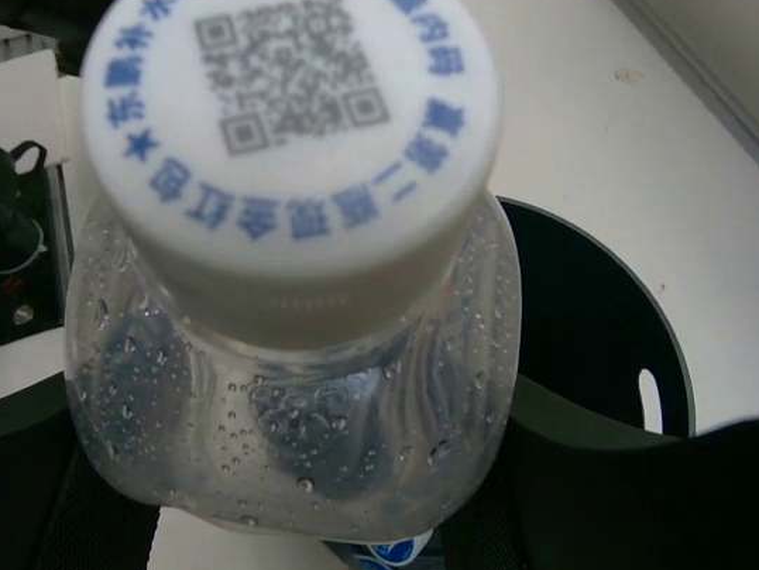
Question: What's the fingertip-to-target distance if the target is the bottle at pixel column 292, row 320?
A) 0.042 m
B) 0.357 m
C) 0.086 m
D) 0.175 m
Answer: C

